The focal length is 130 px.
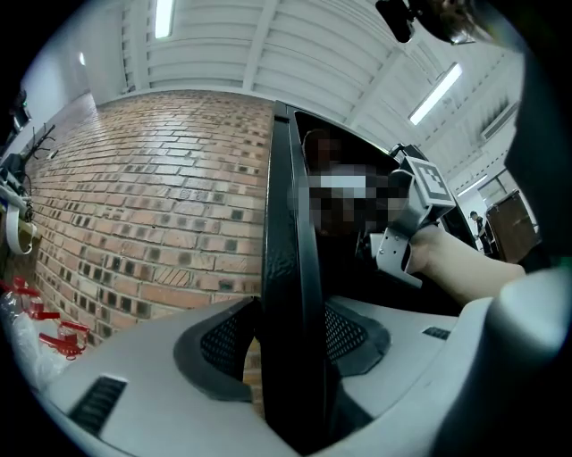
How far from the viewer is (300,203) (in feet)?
0.348

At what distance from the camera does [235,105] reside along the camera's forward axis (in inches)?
33.58

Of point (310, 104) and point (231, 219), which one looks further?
point (310, 104)

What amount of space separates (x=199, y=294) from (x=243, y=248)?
0.196 m

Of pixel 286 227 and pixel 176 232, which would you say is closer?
pixel 286 227

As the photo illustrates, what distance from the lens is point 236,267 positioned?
0.401 meters

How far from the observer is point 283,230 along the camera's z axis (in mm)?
96

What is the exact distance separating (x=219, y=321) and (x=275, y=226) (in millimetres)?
72

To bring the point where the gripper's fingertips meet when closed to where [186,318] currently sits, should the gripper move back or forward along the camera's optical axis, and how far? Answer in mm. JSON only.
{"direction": "back", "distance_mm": 50}

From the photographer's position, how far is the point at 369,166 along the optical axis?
0.947 ft

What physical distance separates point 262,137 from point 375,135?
226.5 cm

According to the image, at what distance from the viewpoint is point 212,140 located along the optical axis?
600mm

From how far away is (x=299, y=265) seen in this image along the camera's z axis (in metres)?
0.089

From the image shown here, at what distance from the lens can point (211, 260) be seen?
0.384 metres

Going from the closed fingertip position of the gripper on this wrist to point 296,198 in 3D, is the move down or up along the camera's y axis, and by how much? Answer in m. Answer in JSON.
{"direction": "up", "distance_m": 0.076}

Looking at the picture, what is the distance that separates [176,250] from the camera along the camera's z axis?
356 mm

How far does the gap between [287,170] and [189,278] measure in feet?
1.378

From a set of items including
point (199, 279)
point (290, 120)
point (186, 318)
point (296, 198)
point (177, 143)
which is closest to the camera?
point (186, 318)

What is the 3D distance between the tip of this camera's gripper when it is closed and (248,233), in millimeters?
378

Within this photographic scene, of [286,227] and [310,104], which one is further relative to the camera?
[310,104]

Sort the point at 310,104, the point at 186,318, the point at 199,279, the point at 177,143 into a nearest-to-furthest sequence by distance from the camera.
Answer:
the point at 186,318, the point at 199,279, the point at 177,143, the point at 310,104

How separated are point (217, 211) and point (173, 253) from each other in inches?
8.06

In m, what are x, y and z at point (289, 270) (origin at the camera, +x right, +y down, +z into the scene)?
(0.002, 0.029, 0.086)

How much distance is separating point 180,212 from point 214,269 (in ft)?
0.784

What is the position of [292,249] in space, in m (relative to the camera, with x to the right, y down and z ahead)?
(0.005, 0.016, 0.093)

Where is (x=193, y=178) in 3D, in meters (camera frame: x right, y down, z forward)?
(-0.382, -0.198, 0.476)

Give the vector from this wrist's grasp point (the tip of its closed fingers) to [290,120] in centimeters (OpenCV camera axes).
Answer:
(-0.3, -19.7, 4.5)
